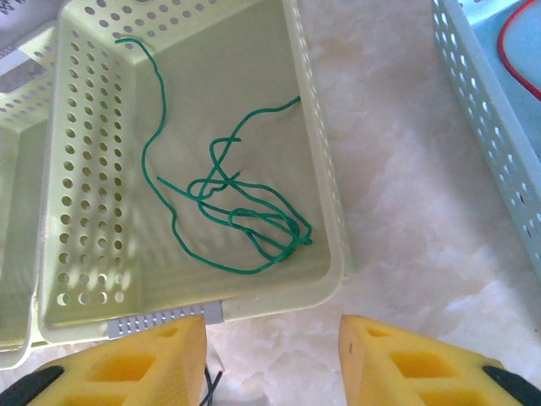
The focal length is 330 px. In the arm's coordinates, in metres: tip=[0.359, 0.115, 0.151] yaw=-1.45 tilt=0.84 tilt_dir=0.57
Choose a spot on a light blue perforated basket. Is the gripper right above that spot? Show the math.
Light blue perforated basket: at (482, 127)
Going straight down, the gripper lands at: (364, 316)
Error right in the picture ≈ 0.079 m
Error up in the picture ≈ 0.101 m
Picture right, in the arm's axes = (cos(yaw), sin(yaw)) = (cos(-1.45), sin(-1.45)) = (0.121, -0.993)
Picture up, in the arm's axes = (-sin(yaw), cos(yaw)) = (0.993, 0.121)
Move = error right * picture right + error up * picture up = 0.079 * (0.121, -0.993) + 0.101 * (0.993, 0.121) = (0.110, -0.066) m
New position = tip + move = (0.359, 0.115) + (0.110, -0.066) = (0.469, 0.049) m
Distance to move = sqrt(0.110^2 + (-0.066)^2) = 0.128 m
Lined up (within 0.02 m)? 0.128 >= 0.02, so no
